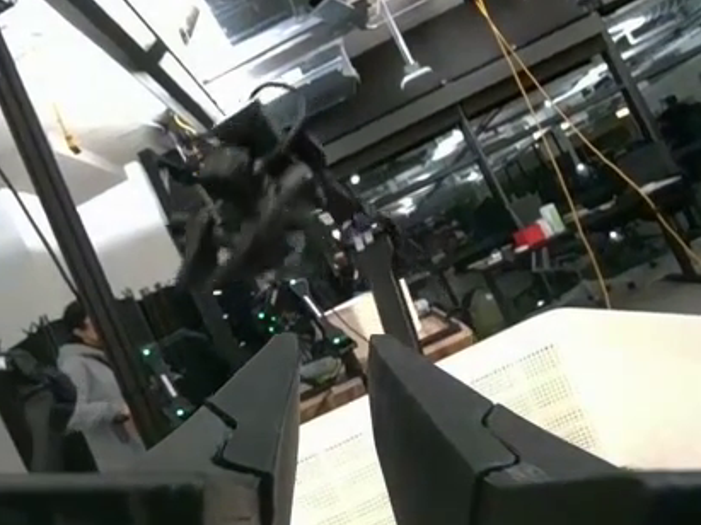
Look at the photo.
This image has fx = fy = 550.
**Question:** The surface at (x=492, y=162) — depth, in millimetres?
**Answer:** 4814 mm.

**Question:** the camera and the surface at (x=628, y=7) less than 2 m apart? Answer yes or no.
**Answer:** No.

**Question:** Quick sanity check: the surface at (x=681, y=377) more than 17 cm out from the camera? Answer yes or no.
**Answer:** Yes.

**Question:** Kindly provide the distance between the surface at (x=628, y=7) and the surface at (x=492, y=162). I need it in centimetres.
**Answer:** 163.2 cm.

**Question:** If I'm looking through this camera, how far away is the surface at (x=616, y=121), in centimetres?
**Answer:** 476.4 cm.

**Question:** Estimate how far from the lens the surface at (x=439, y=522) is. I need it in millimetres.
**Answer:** 75 mm.

